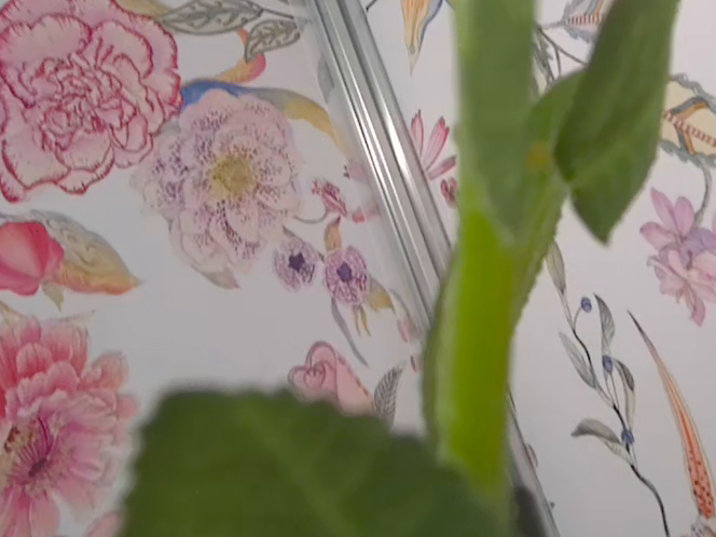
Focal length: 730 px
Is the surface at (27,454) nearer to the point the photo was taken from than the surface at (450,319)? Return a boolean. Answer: false
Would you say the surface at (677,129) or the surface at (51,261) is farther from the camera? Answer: the surface at (51,261)
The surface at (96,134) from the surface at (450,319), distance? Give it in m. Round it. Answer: about 0.48 m
